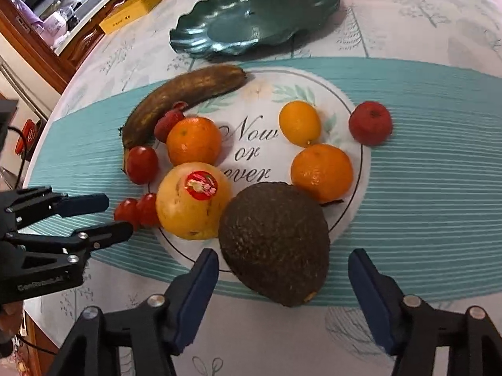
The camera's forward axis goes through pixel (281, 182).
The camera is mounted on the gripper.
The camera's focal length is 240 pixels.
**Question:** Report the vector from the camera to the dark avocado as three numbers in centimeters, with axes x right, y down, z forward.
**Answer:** (-0.4, 2.5, 11.2)

